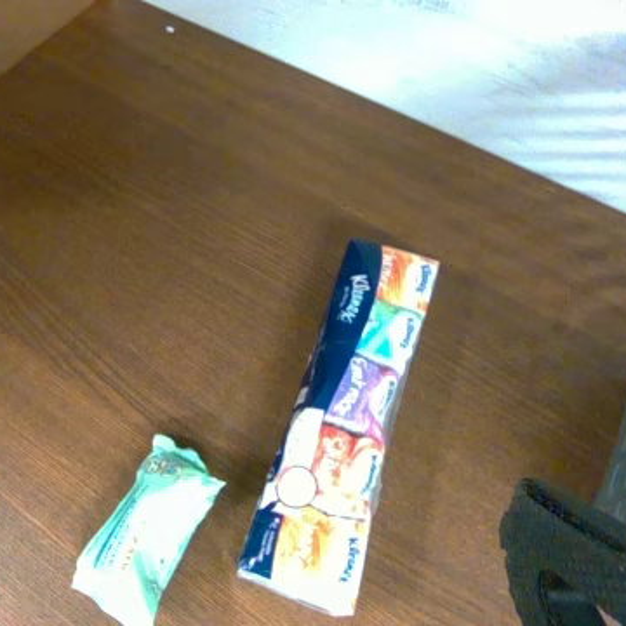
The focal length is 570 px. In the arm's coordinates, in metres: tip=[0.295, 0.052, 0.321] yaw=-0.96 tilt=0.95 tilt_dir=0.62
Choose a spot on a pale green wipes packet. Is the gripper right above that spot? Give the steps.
Pale green wipes packet: at (131, 555)
Where the gripper would land: (232, 594)
Gap right in the picture ≈ -0.066 m
Gap up in the picture ≈ 0.021 m
Picture right, in the arm's axes = (cos(yaw), sin(yaw)) = (cos(-0.96), sin(-0.96)) = (0.574, -0.819)
Picture up, in the arm's axes = (-sin(yaw), cos(yaw)) = (0.819, 0.574)
Move = gap right * picture right + gap up * picture up = -0.066 * (0.574, -0.819) + 0.021 * (0.819, 0.574) = (-0.021, 0.066) m
New position = tip + move = (0.295, 0.052) + (-0.021, 0.066) = (0.274, 0.118) m
Distance to move = sqrt((-0.021)^2 + 0.066^2) = 0.069 m
Lined up (within 0.02 m)? 0.069 >= 0.02, so no
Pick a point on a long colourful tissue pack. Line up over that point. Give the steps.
Long colourful tissue pack: at (305, 550)
Where the gripper would land: (232, 594)
Gap right in the picture ≈ 0.045 m
Gap up in the picture ≈ 0.023 m
Picture right, in the arm's axes = (cos(yaw), sin(yaw)) = (cos(-0.96), sin(-0.96)) = (0.574, -0.819)
Picture up, in the arm's axes = (-sin(yaw), cos(yaw)) = (0.819, 0.574)
Move = gap right * picture right + gap up * picture up = 0.045 * (0.574, -0.819) + 0.023 * (0.819, 0.574) = (0.045, -0.024) m
New position = tip + move = (0.295, 0.052) + (0.045, -0.024) = (0.340, 0.028) m
Distance to move = sqrt(0.045^2 + (-0.024)^2) = 0.051 m
Lined up before moving (within 0.02 m)? 0.051 >= 0.02, so no
